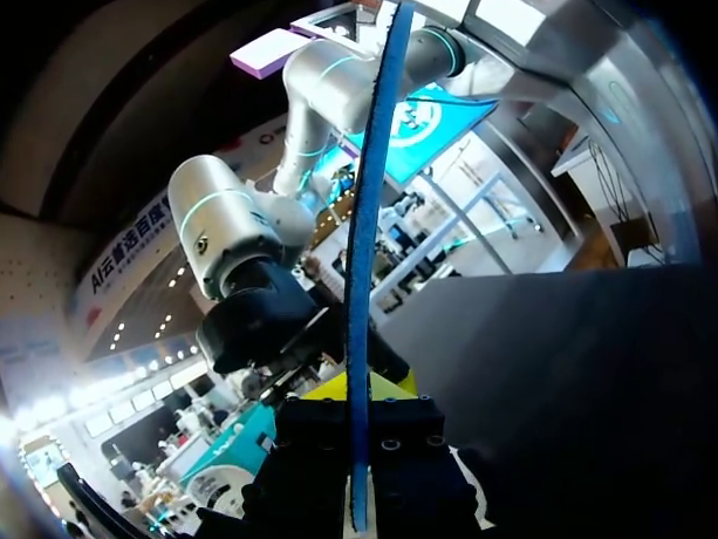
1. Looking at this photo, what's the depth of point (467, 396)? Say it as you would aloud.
Twenty-six centimetres.
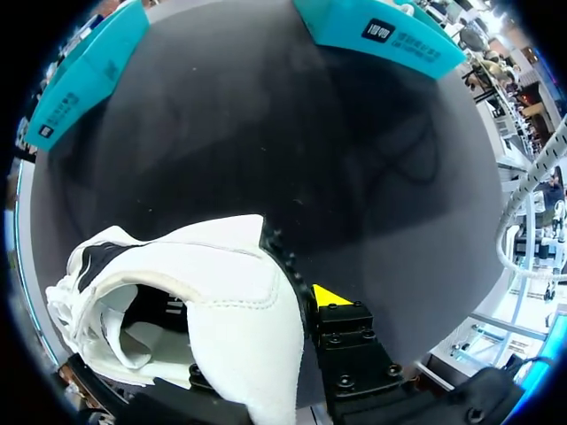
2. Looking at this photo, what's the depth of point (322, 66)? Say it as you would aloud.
Twenty-three centimetres.
